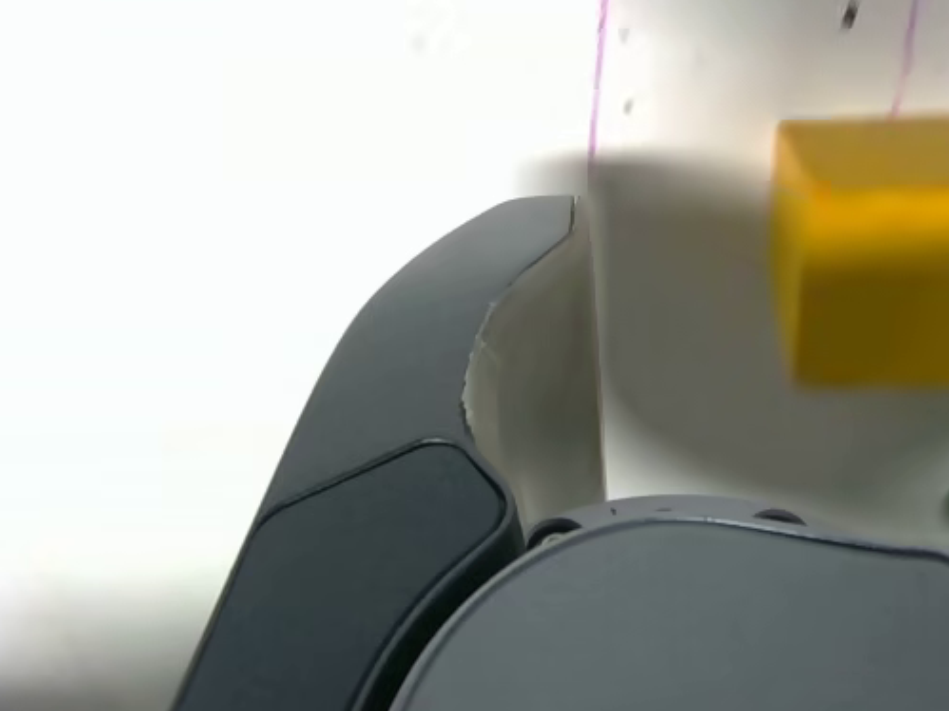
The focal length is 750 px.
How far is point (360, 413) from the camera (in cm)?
7.9
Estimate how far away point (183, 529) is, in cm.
23.7
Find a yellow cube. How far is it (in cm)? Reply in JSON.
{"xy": [911, 238], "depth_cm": 12.5}
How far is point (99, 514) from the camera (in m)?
0.238
